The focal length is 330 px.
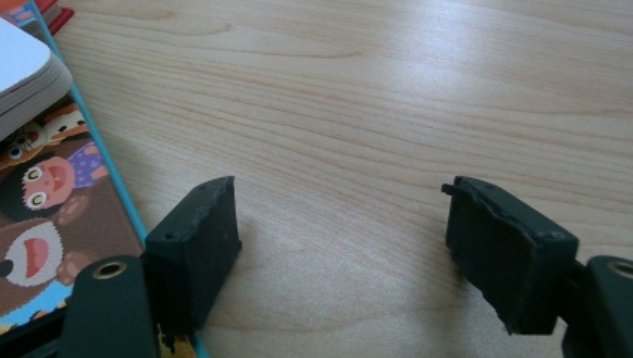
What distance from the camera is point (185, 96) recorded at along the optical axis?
137 mm

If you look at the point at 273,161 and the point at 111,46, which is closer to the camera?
the point at 273,161

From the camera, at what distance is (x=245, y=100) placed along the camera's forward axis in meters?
0.14

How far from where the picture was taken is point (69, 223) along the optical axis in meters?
0.09

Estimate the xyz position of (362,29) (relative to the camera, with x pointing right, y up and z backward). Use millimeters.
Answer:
(23, 74, -159)

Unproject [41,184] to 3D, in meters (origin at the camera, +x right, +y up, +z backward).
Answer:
(-0.079, -0.002, -0.093)

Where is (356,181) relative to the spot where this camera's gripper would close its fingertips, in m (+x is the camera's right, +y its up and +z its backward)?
(0.006, 0.006, -0.004)

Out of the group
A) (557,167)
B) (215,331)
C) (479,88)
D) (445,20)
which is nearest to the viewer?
(215,331)

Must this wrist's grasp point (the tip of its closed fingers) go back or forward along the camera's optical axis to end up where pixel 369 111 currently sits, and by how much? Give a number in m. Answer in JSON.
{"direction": "forward", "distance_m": 0.020}

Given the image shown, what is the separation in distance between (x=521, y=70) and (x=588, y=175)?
5.4 cm

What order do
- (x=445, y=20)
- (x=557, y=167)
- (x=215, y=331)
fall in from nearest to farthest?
(x=215, y=331)
(x=557, y=167)
(x=445, y=20)

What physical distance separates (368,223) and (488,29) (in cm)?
12.2

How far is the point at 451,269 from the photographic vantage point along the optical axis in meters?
0.10

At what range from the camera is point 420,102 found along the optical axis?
0.14 meters

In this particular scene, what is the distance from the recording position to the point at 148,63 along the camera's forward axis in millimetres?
148

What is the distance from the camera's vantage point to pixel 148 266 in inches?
2.54

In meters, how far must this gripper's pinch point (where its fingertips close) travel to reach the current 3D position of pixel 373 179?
0.01

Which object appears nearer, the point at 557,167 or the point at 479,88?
the point at 557,167

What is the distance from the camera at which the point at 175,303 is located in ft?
0.21

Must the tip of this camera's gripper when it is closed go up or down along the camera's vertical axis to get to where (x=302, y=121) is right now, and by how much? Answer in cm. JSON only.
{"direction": "up", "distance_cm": 2.9}

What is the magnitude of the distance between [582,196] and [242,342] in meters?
0.12

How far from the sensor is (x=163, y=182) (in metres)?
0.12

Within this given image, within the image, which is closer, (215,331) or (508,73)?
(215,331)

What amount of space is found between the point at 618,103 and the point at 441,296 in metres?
0.12

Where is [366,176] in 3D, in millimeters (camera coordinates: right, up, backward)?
(18, 1, -117)

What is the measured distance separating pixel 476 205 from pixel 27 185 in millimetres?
122

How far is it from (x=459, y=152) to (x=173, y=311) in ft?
0.35
